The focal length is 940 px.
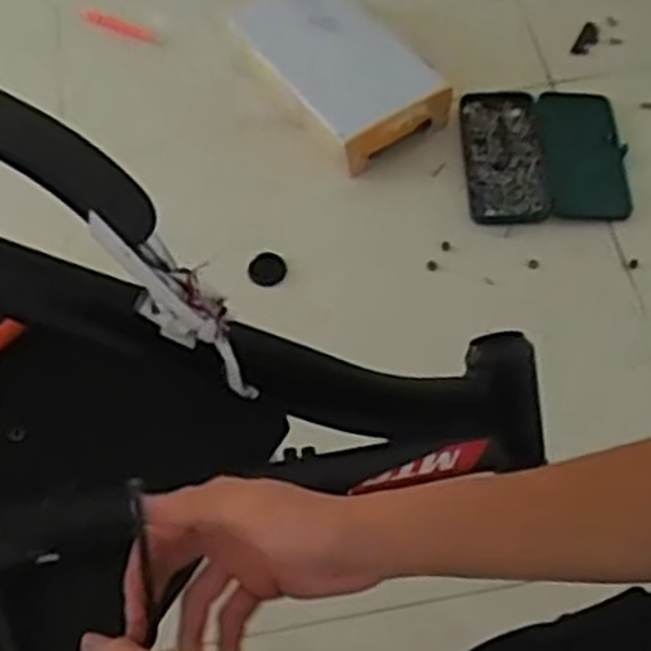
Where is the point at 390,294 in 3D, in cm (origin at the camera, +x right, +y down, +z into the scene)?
(9.5, -4.4, 137.0)

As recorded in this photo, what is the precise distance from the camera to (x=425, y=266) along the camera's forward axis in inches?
54.69

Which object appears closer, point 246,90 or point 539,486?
point 539,486

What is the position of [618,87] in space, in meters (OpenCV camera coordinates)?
(0.481, -0.389, 1.562)

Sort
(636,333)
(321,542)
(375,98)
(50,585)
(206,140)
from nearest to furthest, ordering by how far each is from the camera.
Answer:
(321,542) < (50,585) < (636,333) < (206,140) < (375,98)

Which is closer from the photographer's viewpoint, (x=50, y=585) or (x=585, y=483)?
(x=585, y=483)

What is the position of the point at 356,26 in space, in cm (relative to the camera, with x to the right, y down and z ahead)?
(5.1, -48.9, 157.7)

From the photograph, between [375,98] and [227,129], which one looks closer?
[227,129]

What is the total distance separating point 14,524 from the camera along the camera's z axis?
667 mm

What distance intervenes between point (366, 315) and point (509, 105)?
0.42 metres

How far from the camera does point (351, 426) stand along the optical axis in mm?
772

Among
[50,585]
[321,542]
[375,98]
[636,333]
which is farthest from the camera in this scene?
[375,98]

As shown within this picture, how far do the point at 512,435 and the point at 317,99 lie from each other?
0.98 metres

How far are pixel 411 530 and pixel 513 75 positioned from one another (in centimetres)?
153.5

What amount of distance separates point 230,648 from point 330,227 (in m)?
1.06

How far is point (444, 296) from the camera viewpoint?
1.37 metres

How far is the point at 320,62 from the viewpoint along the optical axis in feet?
5.24

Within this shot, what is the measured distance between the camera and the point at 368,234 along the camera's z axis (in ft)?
4.58

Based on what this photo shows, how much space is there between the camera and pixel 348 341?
4.475ft

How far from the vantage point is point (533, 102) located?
1514 millimetres

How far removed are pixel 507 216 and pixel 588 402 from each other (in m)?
0.32

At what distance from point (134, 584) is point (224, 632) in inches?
2.60

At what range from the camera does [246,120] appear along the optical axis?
145.4 centimetres
